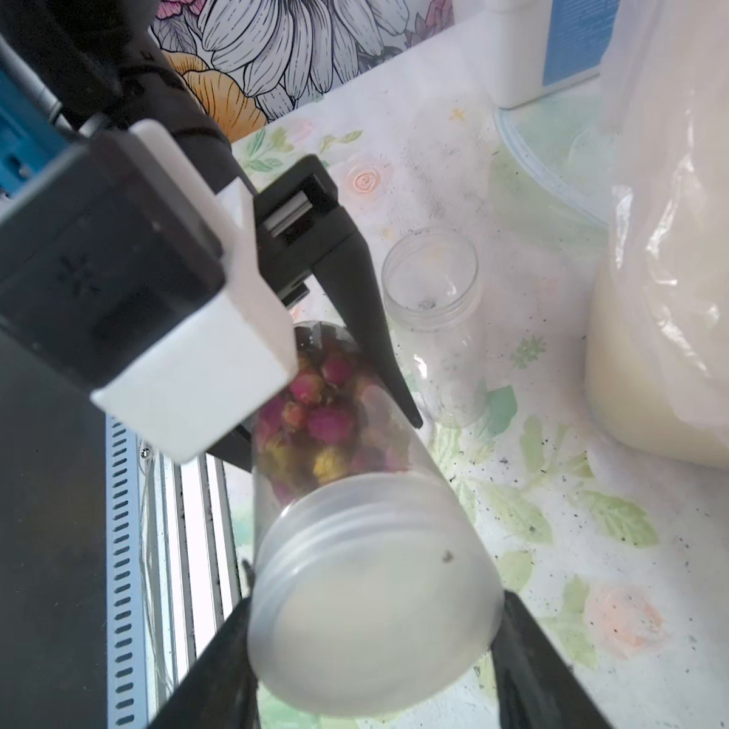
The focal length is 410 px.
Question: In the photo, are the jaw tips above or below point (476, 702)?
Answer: Above.

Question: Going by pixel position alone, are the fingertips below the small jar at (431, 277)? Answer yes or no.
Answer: Yes.

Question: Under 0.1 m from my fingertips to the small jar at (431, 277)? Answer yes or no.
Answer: No.

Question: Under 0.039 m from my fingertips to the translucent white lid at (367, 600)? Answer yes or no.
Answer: Yes.

